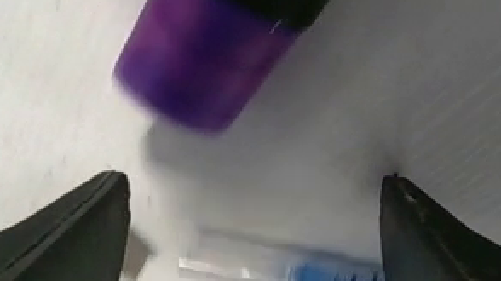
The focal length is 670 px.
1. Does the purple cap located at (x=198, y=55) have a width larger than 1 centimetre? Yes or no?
yes
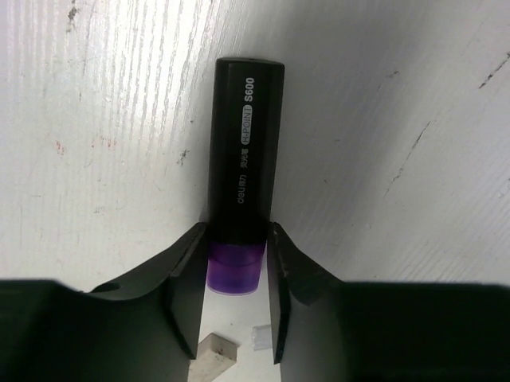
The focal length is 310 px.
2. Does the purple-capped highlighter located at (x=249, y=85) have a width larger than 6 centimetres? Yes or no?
no
